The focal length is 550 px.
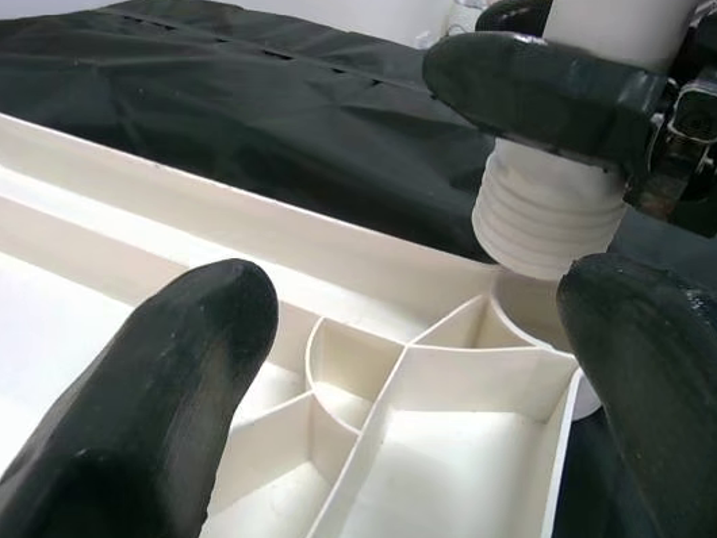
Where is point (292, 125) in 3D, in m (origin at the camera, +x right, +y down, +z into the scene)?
(-0.039, -0.086, 0.326)

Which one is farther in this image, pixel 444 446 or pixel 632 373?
pixel 444 446

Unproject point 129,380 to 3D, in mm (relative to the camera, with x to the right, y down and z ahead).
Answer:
(-25, 12, 62)

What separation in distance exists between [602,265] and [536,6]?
0.357 ft

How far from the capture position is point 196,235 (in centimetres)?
24.0

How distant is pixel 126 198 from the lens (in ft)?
0.809

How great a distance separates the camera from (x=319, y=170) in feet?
0.957

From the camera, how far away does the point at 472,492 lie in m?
0.162

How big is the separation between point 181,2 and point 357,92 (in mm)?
237

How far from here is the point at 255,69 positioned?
1.265 feet

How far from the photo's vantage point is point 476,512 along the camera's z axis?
15.8 centimetres

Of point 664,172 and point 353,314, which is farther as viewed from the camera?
point 353,314

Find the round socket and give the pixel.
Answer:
[539,321]

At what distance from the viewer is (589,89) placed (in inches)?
5.20

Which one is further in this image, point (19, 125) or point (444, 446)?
point (19, 125)

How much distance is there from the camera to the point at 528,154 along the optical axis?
158 mm

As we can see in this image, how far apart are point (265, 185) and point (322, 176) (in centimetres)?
3.1

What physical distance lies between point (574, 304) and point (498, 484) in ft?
0.294
